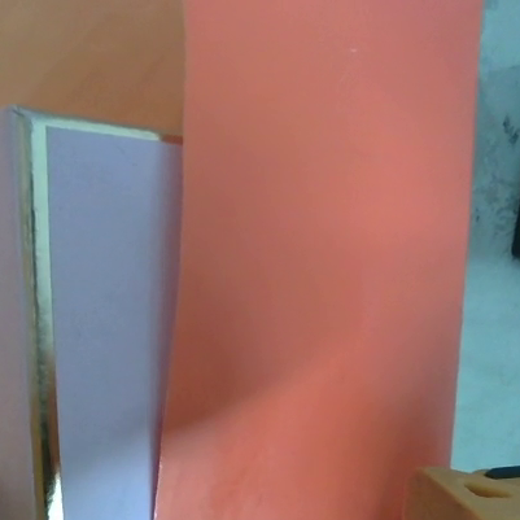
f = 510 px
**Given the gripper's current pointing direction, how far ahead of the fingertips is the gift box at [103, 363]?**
0.7 centimeters

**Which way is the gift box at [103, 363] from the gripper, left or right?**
Left

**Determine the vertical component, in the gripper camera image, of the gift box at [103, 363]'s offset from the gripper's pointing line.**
Up by 2.4 centimeters

